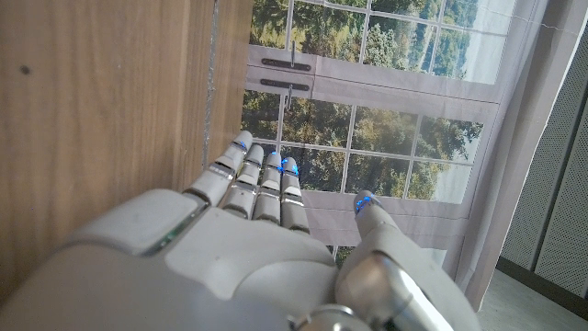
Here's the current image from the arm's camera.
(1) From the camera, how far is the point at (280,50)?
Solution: About 0.520 m.
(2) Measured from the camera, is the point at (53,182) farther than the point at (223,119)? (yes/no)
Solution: No.
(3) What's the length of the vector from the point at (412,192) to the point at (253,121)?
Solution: About 0.508 m.
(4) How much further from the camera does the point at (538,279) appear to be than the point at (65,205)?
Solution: About 0.958 m.
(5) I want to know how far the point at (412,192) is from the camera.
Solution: About 0.626 m.
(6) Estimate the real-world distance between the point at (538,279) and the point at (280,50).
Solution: About 1.599 m.
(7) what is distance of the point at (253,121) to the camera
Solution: About 0.540 m.
